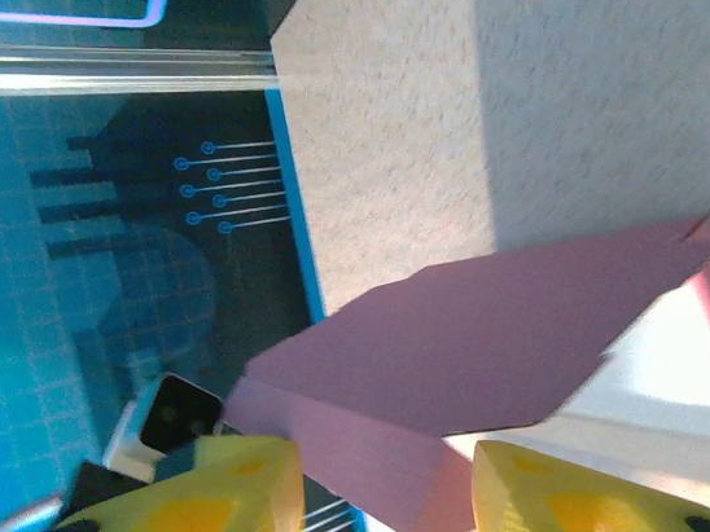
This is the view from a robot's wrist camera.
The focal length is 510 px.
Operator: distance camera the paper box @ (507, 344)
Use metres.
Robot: Around 0.188 metres.
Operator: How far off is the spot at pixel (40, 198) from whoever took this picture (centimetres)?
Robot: Somewhere near 60.8 centimetres.
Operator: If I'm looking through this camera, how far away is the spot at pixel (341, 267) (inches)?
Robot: 24.0 inches or so.
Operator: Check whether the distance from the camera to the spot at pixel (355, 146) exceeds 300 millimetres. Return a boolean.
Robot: True
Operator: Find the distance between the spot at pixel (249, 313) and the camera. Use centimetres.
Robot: It's 71.0 centimetres away.
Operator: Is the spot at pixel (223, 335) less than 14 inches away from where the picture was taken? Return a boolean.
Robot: False
